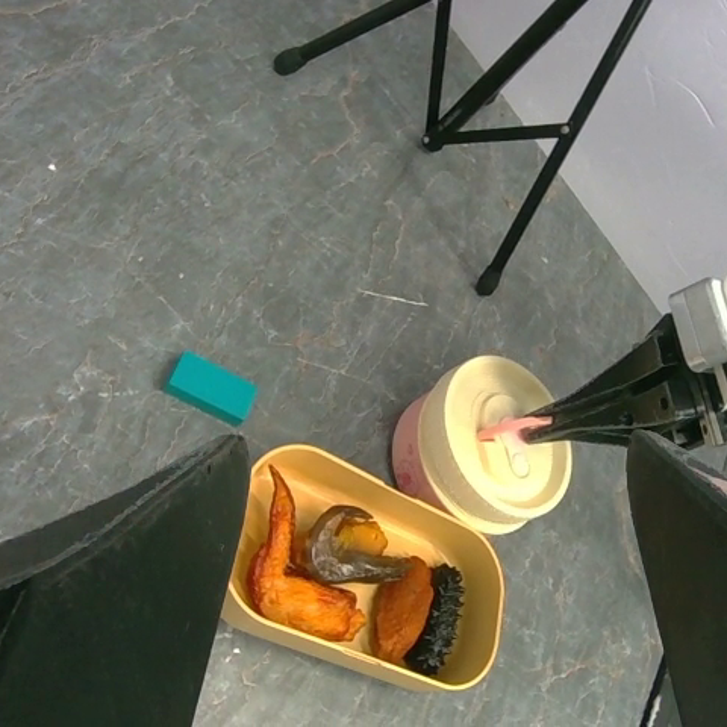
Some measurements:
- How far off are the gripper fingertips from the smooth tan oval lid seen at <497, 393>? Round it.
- The distance from the fingertips to the smooth tan oval lid seen at <497, 393> is 31 centimeters.
